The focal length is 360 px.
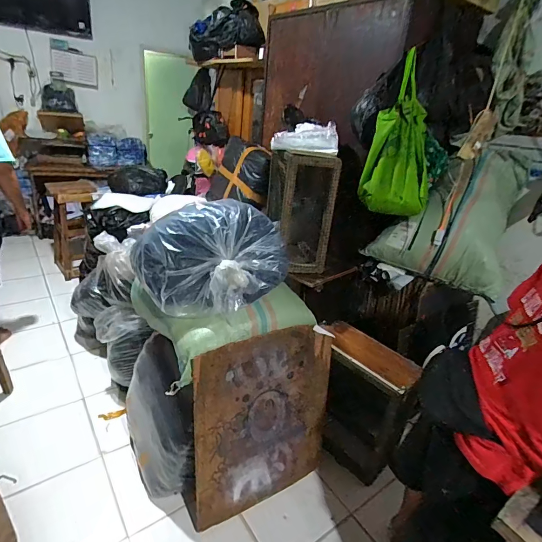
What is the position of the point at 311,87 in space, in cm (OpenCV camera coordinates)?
(25.4, -114.7, 223.2)

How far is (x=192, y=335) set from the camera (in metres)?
1.195

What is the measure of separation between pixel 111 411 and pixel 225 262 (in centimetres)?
123.4

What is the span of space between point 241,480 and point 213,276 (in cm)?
86.7

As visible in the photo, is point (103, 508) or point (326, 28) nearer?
point (103, 508)

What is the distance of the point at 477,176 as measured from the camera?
1.810 m

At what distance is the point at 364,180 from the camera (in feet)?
5.742

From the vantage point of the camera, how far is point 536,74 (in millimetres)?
2190

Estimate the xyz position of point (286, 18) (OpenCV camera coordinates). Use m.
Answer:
(0.097, -1.625, 2.299)

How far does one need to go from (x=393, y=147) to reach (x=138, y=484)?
1893mm

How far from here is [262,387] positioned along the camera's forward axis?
1.369 meters

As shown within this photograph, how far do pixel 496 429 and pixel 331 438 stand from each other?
3.439ft

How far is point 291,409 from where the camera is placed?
1.489 m

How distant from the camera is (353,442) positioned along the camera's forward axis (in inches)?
69.68

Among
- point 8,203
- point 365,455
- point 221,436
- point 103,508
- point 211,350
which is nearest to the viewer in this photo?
point 211,350

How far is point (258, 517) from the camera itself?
1.475 metres

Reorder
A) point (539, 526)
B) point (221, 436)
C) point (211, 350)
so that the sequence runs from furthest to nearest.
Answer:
point (221, 436)
point (211, 350)
point (539, 526)

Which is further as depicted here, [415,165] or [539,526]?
[415,165]

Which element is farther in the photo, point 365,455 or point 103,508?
point 365,455

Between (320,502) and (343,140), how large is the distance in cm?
192.8

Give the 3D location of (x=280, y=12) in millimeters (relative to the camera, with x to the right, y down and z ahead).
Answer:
(61, -1741, 2405)

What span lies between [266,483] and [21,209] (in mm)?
2026

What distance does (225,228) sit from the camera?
1.279m
